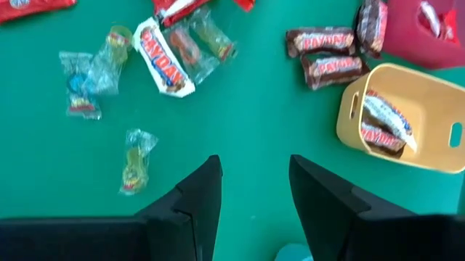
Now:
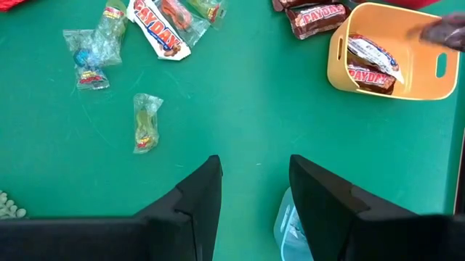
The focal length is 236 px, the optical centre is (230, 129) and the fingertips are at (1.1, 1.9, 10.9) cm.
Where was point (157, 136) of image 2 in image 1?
[146, 179]
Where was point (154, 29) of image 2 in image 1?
[159, 63]
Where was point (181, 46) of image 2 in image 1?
[185, 82]
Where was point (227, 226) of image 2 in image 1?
out of view
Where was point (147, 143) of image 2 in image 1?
[135, 186]
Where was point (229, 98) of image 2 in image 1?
[230, 144]
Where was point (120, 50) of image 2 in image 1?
[119, 79]
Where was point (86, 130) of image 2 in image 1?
[68, 163]
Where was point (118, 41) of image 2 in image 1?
[118, 70]
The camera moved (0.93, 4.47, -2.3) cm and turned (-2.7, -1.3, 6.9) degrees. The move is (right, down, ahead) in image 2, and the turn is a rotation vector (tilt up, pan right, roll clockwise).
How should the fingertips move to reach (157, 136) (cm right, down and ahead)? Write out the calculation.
In image 1: (146, 179)
Lens distortion: small
Corrected for the turn = (146, 179) rotated by (2.7, 1.3, -6.9) degrees = (159, 176)
Shift in y = 176 - 136 = 40 px
Pixels from centre = 176 - 129 = 47 px
Depth = (focal length × move down - pixels from centre × move ahead) / shift = (236 × 4.47 - 47 × (-2.3)) / 40 = (1054.92 - (-108.1)) / 40 = 1163.02 / 40 = 29.1 cm
Right of the camera = (x - centre x) × depth / focal length = (157 - 230) × 29.1 / 236 = -9.0 cm
Down from the camera = (y - centre y) × depth / focal length = (136 - 129) × 29.1 / 236 = 0.9 cm
From the fingertips = (right, down, depth) - fingertips = (-9.0, 0.9, 29.1) - (1.1, 1.9, 10.9) = (-10.1, -1.0, 18.2) cm
Is that point where the fingertips would close? no
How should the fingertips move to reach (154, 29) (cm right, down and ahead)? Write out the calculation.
In image 1: (159, 63)
Lens distortion: small
Corrected for the turn = (159, 63) rotated by (2.7, 1.3, -6.9) degrees = (156, 60)
Shift in y = 60 - 29 = 31 px
Pixels from centre = 60 - 129 = -69 px
Depth = (focal length × move down - pixels from centre × move ahead) / shift = (236 × 4.47 - (-69) × (-2.3)) / 31 = (1054.92 - 158.7) / 31 = 896.22 / 31 = 28.9 cm
Right of the camera ≈ -9.5 cm
Down from the camera ≈ -12.5 cm
From the fingertips = (right, down, depth) - fingertips = (-9.5, -12.5, 28.9) - (1.1, 1.9, 10.9) = (-10.6, -14.4, 18.0) cm
Is that point where the fingertips would close? no
